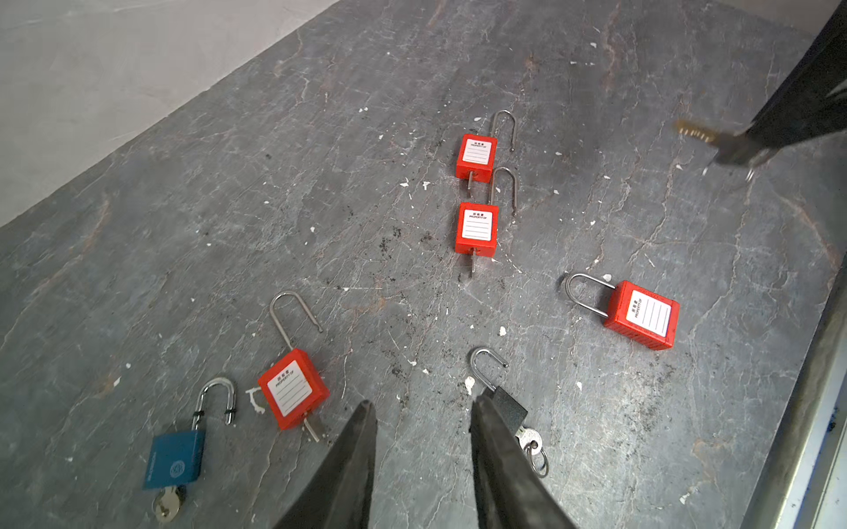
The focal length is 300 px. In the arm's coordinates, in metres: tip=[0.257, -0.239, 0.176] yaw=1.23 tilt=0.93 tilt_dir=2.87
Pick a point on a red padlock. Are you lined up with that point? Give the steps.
Red padlock: at (295, 390)
Going straight down, the gripper lands at: (438, 413)
Error right in the image ≈ -0.114 m
Error up in the image ≈ 0.017 m
Image right, in the arm's axes = (cos(yaw), sin(yaw)) = (cos(1.23), sin(1.23)) = (0.334, 0.942)
Image up, in the arm's axes = (-sin(yaw), cos(yaw)) = (-0.942, 0.334)
Move = error right · image right + error up · image up = -0.114 · (0.334, 0.942) + 0.017 · (-0.942, 0.334) = (-0.054, -0.102) m
Target = tip + move = (0.257, -0.239) + (-0.054, -0.102) = (0.203, -0.341) m
Distance to move = √((-0.054)² + (-0.102)²) = 0.115 m
Lined up (within 0.02 m)? 0.115 ≥ 0.02, so no
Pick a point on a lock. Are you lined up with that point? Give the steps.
Lock: at (642, 316)
Going straight down, the gripper lands at: (438, 413)
Error right in the image ≈ 0.171 m
Error up in the image ≈ 0.066 m
Image right, in the arm's axes = (cos(yaw), sin(yaw)) = (cos(1.23), sin(1.23)) = (0.334, 0.942)
Image up, in the arm's axes = (-sin(yaw), cos(yaw)) = (-0.942, 0.334)
Move = error right · image right + error up · image up = 0.171 · (0.334, 0.942) + 0.066 · (-0.942, 0.334) = (-0.005, 0.183) m
Target = tip + move = (0.257, -0.239) + (-0.005, 0.183) = (0.252, -0.056) m
Distance to move = √((-0.005)² + 0.183²) = 0.183 m
Lined up (within 0.02 m)? 0.183 ≥ 0.02, so no
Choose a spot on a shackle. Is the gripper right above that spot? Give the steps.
Shackle: at (219, 381)
Going straight down, the gripper lands at: (438, 413)
Error right in the image ≈ -0.192 m
Error up in the image ≈ 0.025 m
Image right, in the arm's axes = (cos(yaw), sin(yaw)) = (cos(1.23), sin(1.23)) = (0.334, 0.942)
Image up, in the arm's axes = (-sin(yaw), cos(yaw)) = (-0.942, 0.334)
Move = error right · image right + error up · image up = -0.192 · (0.334, 0.942) + 0.025 · (-0.942, 0.334) = (-0.088, -0.173) m
Target = tip + move = (0.257, -0.239) + (-0.088, -0.173) = (0.169, -0.412) m
Distance to move = √((-0.088)² + (-0.173)²) = 0.194 m
Lined up (within 0.02 m)? 0.194 ≥ 0.02, so no
